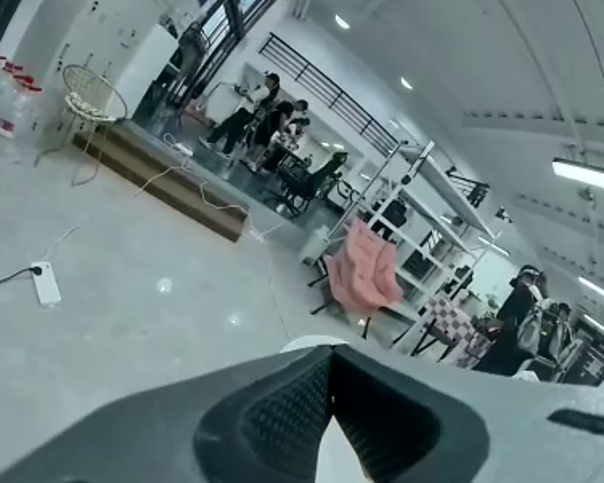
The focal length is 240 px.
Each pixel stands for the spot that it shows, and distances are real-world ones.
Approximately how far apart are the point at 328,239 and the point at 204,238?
5.066 feet

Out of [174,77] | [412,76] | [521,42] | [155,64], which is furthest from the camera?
[174,77]

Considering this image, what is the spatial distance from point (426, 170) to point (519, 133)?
4.086 ft

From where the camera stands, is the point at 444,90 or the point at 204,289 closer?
the point at 204,289

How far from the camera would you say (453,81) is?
2373mm

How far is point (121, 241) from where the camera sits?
1.412 m

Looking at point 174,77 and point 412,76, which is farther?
point 174,77

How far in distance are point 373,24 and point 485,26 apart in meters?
1.402

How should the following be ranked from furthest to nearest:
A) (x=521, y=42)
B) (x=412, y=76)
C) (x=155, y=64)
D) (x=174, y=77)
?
1. (x=174, y=77)
2. (x=412, y=76)
3. (x=155, y=64)
4. (x=521, y=42)

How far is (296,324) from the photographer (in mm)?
1883

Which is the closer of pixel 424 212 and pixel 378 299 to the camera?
pixel 378 299

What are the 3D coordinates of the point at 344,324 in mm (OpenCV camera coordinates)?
(416, 846, 2355)

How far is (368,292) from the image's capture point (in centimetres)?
220.9

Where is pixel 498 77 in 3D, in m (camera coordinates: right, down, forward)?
(2.065, -1.749, 1.763)

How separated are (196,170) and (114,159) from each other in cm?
95.3

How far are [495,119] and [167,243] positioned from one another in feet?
12.615

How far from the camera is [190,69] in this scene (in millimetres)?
3660

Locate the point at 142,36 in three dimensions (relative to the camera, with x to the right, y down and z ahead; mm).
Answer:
(-1588, -1913, 1670)

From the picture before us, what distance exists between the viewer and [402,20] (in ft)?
6.627

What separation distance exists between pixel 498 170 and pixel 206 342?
473.9cm

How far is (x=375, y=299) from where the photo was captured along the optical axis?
2.159 metres

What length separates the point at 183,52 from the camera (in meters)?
3.245

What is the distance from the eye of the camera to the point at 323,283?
296.6 cm
